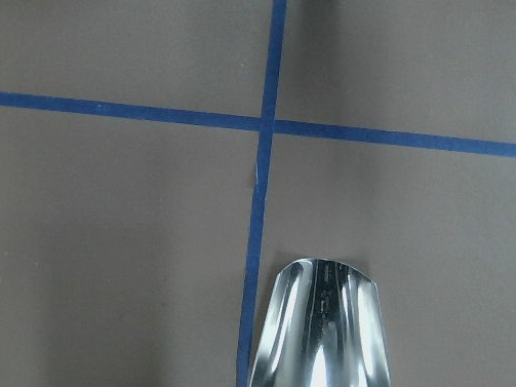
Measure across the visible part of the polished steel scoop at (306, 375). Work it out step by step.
Real size ≈ 9.9 cm
Edges: (250, 375), (390, 375)
Apparent size = 390 - 250 = 140 px
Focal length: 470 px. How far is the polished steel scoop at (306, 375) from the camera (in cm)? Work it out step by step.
Distance = focal length · real size / apparent size = 470 · 9.9 / 140 = 33.2 cm
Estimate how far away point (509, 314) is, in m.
0.353
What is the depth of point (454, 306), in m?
0.352
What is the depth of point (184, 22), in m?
0.345
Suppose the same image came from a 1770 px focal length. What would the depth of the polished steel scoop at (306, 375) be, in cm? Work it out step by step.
Distance = focal length · real size / apparent size = 1770 · 9.9 / 140 = 125.2 cm
